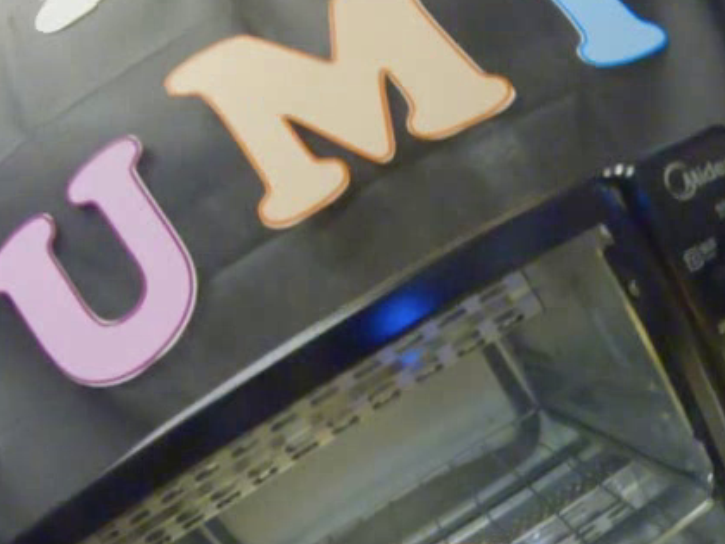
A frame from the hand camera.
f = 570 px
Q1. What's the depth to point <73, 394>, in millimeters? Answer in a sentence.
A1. The estimated depth of point <73, 394> from the camera is 725 mm.

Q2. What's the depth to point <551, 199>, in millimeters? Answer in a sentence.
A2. The estimated depth of point <551, 199> from the camera is 163 mm.

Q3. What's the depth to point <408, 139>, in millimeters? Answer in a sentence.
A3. The estimated depth of point <408, 139> from the camera is 700 mm.

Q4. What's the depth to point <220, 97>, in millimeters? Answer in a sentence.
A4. The estimated depth of point <220, 97> from the camera is 716 mm.

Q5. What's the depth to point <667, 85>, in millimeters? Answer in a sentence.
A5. The estimated depth of point <667, 85> from the camera is 682 mm.

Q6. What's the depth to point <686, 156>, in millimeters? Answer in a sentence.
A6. The estimated depth of point <686, 156> from the camera is 155 mm.

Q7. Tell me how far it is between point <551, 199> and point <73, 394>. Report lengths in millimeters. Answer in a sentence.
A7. The distance of point <551, 199> from point <73, 394> is about 762 mm.

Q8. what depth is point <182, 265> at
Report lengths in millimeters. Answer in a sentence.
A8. The distance from the camera to point <182, 265> is 718 mm.

